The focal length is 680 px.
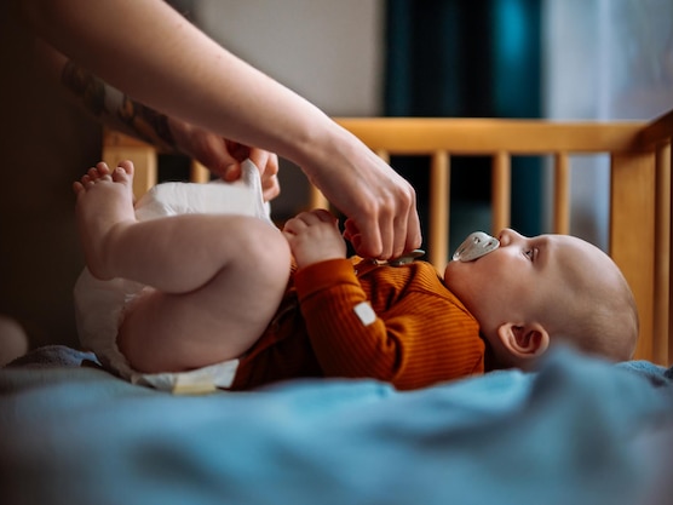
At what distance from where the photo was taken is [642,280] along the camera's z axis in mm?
905

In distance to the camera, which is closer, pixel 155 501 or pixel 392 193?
pixel 155 501

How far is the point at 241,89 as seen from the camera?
20.0 inches

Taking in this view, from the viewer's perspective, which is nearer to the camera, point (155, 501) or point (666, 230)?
point (155, 501)

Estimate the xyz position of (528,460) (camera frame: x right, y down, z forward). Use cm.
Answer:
(9, 10, 33)

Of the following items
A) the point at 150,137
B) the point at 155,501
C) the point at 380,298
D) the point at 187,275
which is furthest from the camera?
the point at 150,137

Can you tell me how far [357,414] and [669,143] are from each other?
2.39ft

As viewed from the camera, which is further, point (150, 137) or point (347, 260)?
point (150, 137)

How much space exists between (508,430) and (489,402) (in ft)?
0.18

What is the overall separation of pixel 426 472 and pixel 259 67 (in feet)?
1.70

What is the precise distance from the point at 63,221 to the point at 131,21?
0.56 ft

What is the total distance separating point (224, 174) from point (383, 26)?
344mm

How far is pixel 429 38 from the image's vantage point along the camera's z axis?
101 cm

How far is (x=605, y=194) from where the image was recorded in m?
1.06

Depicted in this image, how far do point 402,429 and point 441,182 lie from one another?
2.39ft

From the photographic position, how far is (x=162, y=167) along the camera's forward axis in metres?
0.85

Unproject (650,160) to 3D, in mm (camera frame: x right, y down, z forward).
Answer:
(461, -135, 988)

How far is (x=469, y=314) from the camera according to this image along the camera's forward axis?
0.63 m

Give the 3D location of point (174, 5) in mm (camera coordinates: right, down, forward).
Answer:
(-128, -195, 539)

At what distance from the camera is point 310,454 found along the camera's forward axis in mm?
344

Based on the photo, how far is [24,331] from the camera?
50cm

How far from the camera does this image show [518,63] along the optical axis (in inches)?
40.7

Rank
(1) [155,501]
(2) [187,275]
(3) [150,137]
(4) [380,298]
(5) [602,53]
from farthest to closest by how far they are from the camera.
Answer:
(5) [602,53] → (3) [150,137] → (4) [380,298] → (2) [187,275] → (1) [155,501]
